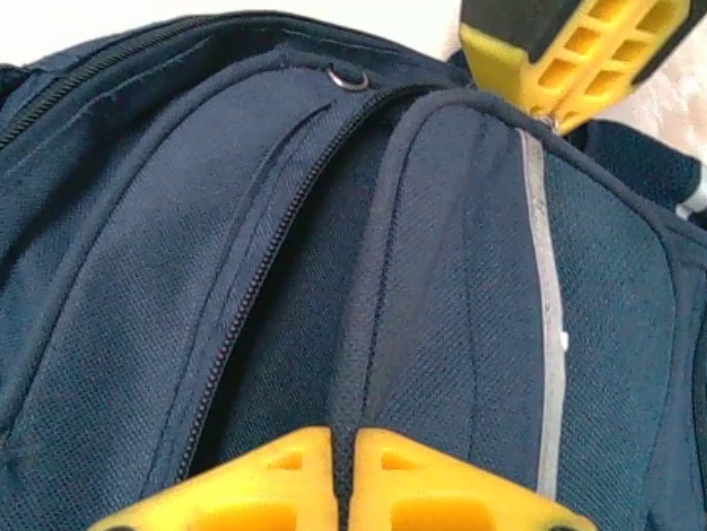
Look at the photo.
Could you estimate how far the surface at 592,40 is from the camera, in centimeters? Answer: The surface at 592,40 sits about 17.6 cm away.
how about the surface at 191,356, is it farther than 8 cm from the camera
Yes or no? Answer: yes
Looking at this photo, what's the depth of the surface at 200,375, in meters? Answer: Its depth is about 0.130 m.
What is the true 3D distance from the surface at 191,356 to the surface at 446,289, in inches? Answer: Just about 2.2 in.
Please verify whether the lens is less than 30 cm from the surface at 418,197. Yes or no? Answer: yes
